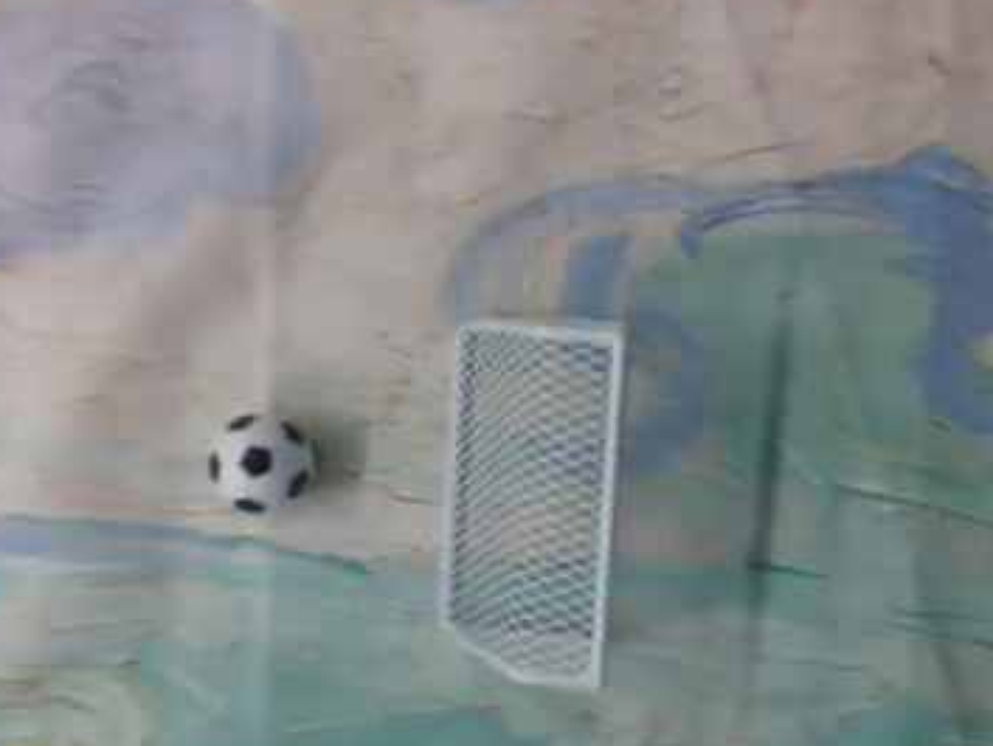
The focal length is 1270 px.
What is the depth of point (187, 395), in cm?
45.2
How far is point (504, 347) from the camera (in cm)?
43.9
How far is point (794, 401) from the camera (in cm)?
43.2
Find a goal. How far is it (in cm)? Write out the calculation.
Pixel: (535, 502)
Opposite edges: (448, 497), (613, 507)
Span in the image = √((613 - 448)² + (507 - 497)²) = 165 px
True span ≈ 5.8 cm
Distance = focal length × true span / span in the image = 1270 × 5.8 / 165 = 44.6 cm
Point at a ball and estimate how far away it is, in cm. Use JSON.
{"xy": [260, 460], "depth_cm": 42.0}
